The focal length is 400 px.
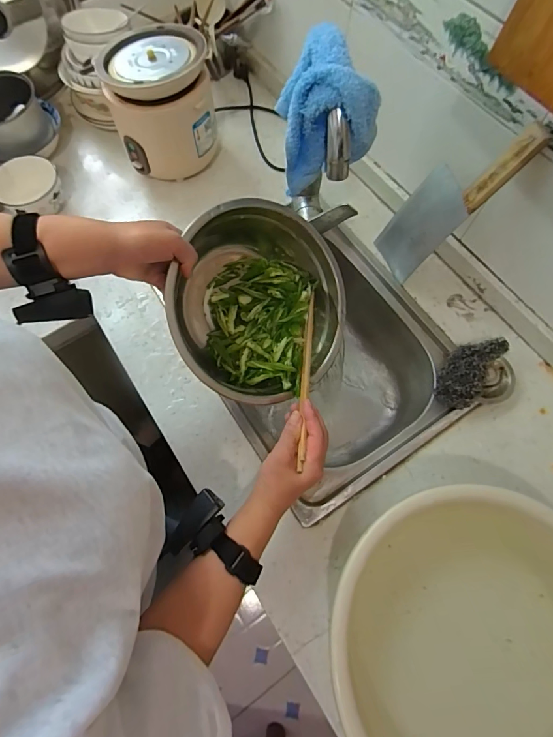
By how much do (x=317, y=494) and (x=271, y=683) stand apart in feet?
2.885

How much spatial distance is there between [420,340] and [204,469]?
0.388 m

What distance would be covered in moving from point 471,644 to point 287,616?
0.215 m

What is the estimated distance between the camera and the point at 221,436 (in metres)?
0.576

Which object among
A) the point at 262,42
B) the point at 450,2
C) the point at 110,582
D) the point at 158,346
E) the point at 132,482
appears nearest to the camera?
the point at 110,582

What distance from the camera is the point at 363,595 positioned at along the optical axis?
0.501m

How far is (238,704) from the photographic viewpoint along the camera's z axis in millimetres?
1096

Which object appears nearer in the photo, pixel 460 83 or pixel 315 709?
pixel 460 83

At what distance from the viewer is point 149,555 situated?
383 millimetres

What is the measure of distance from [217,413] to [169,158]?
448 mm

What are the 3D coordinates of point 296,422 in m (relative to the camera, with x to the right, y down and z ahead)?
(0.024, 0.063, 0.476)

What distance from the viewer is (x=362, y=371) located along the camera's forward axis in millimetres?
784

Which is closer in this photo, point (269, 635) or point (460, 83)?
point (460, 83)

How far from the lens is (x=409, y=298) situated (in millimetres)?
651

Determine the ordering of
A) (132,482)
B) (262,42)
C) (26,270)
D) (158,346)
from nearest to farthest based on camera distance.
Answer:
(132,482), (26,270), (158,346), (262,42)

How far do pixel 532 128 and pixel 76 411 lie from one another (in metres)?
0.544

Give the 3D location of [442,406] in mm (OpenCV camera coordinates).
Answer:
(244, 55, 596)

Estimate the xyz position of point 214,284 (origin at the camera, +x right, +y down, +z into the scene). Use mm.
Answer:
(-85, -115, 534)

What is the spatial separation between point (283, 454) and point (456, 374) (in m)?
0.288

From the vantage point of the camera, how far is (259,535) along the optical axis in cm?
43.6

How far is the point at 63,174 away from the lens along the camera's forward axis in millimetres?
736

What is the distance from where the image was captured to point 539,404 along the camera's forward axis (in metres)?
0.600

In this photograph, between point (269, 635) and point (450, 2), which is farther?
point (269, 635)
